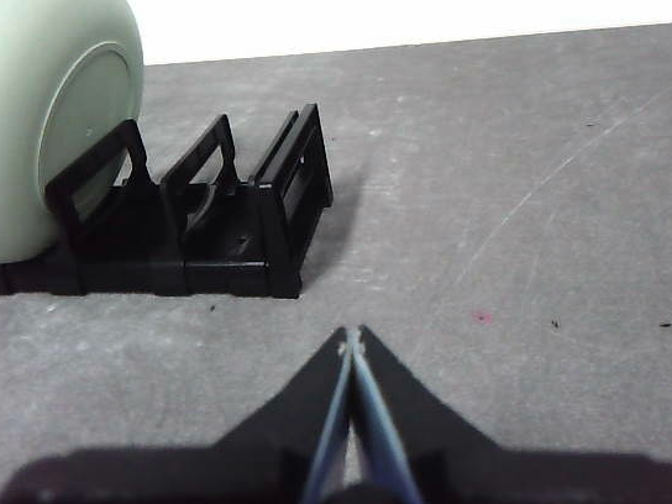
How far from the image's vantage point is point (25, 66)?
0.282 m

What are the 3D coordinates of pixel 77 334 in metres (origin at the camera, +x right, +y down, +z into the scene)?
(-0.153, 0.048, 0.338)

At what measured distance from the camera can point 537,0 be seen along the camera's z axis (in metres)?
0.684

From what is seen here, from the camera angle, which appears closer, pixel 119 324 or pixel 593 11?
pixel 119 324

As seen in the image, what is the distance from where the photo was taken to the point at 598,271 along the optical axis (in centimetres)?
31.6

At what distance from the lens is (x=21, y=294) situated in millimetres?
379

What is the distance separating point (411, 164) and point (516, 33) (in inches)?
14.65

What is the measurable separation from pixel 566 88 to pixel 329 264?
33.8 centimetres

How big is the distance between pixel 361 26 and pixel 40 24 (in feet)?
1.722

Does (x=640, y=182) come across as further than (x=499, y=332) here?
Yes

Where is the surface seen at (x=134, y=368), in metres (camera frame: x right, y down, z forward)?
(-0.109, 0.063, 0.308)

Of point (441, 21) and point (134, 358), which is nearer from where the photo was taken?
point (134, 358)

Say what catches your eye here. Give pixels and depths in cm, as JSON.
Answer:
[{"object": "green plate", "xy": [35, 100], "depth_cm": 29.2}]

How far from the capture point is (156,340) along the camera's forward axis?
1.061 ft

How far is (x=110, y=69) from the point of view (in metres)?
0.356

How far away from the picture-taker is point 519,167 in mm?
425

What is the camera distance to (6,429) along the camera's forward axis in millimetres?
285

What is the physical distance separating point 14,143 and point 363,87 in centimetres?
40.5
